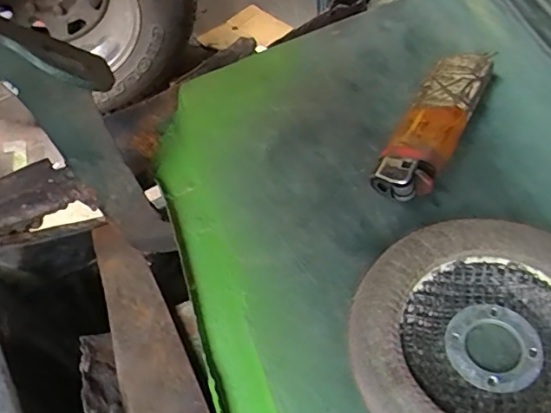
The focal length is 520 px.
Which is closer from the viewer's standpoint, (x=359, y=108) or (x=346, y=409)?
(x=346, y=409)

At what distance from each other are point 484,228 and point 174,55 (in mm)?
1453

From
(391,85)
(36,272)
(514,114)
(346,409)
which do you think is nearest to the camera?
(346,409)

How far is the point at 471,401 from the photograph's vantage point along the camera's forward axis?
0.490 ft

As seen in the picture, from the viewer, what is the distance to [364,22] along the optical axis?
0.271 meters

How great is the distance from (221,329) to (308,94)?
0.112m

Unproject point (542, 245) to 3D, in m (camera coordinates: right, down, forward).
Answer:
(0.087, 0.013, 0.168)

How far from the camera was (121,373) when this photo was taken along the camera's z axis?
11.66 inches

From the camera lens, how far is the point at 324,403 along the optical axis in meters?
0.157

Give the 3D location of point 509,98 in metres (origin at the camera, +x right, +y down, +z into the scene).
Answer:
(0.097, -0.045, 0.215)

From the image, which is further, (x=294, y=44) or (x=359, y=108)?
(x=294, y=44)

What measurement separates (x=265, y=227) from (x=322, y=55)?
0.105m

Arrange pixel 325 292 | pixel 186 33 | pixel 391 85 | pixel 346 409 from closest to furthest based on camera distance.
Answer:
pixel 346 409 → pixel 325 292 → pixel 391 85 → pixel 186 33

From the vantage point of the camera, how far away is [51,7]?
141.1 centimetres

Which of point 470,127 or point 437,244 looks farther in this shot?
point 470,127

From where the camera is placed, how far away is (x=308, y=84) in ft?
0.796

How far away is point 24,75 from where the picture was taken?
0.183 metres

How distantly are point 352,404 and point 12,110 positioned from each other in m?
1.504

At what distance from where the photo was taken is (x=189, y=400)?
0.290m

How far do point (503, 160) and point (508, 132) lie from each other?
0.043ft

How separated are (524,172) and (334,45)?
0.373 ft

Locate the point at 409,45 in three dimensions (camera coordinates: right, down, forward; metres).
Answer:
(0.065, -0.078, 0.252)

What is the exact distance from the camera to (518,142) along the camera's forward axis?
0.202m
